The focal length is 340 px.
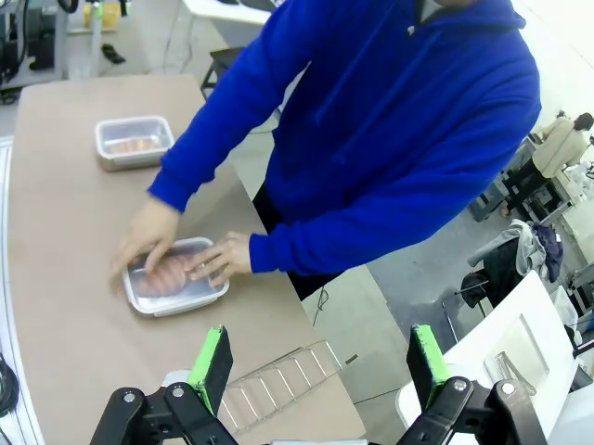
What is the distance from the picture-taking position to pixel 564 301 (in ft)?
7.11

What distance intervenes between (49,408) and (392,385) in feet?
5.58

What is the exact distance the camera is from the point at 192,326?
0.61 metres

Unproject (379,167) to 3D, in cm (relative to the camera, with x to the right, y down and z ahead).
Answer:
(14.2, -10.9, 55.9)

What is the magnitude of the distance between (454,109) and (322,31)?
25.7cm

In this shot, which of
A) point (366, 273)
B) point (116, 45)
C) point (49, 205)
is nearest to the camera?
point (49, 205)

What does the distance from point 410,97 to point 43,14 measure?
3.31m

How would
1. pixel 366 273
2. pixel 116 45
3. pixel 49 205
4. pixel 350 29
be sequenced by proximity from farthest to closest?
pixel 116 45 → pixel 366 273 → pixel 49 205 → pixel 350 29

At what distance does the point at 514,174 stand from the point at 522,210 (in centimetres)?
90.1

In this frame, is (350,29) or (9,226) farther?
(9,226)

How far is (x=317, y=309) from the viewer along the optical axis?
178.9 centimetres

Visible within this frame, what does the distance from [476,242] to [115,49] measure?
12.332ft

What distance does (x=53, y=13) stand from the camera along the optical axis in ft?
6.63

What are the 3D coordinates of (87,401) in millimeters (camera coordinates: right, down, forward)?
(-359, 295, 446)

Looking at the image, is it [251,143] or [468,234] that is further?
[468,234]

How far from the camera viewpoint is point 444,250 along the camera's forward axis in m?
2.59

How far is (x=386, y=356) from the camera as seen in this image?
5.871 ft

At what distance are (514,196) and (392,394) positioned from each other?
286.6cm

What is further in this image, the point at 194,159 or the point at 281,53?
the point at 194,159

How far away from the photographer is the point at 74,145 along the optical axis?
711 mm

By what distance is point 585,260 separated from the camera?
4.24 meters

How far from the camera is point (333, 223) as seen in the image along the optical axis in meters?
0.56

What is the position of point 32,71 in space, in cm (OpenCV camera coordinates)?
(-195.2, -117.3, 172.1)
